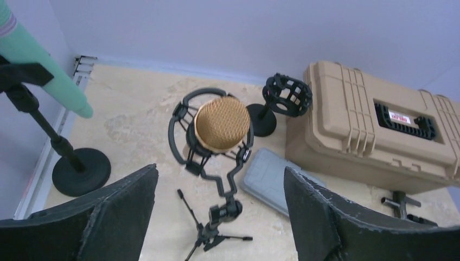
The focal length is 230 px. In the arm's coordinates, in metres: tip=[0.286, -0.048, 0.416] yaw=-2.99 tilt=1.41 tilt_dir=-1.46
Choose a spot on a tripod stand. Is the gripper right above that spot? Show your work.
Tripod stand: pixel (224, 213)
Where the gripper would land: (185, 245)
Error right in the image ≈ 0.023 m
Error up in the image ≈ -0.001 m
Image right, in the arm's axes = (cos(yaw), sin(yaw)) = (cos(-2.99), sin(-2.99)) = (-0.989, -0.151)
Image up, in the arm's axes = (-sin(yaw), cos(yaw)) = (0.151, -0.989)
Move = error right × image right + error up × image up = 0.023 × (-0.989, -0.151) + (-0.001) × (0.151, -0.989) = (-0.023, -0.002) m
Target = tip + move = (0.286, -0.048) + (-0.023, -0.002) = (0.263, -0.050) m
Length of the move = √((-0.023)² + (-0.002)²) = 0.023 m
Lined up (within 0.02 m)? 0.023 ≥ 0.02, so no
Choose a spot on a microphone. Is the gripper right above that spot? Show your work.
Microphone: pixel (21, 50)
Where the gripper would land: (185, 245)
Error right in the image ≈ -0.197 m
Error up in the image ≈ 0.137 m
Image right, in the arm's axes = (cos(yaw), sin(yaw)) = (cos(-2.99), sin(-2.99)) = (-0.989, -0.151)
Image up, in the arm's axes = (-sin(yaw), cos(yaw)) = (0.151, -0.989)
Move = error right × image right + error up × image up = -0.197 × (-0.989, -0.151) + 0.137 × (0.151, -0.989) = (0.216, -0.106) m
Target = tip + move = (0.286, -0.048) + (0.216, -0.106) = (0.502, -0.154) m
Length of the move = √(0.216² + (-0.106)²) = 0.241 m
Lined up (within 0.02 m)? 0.241 ≥ 0.02, so no
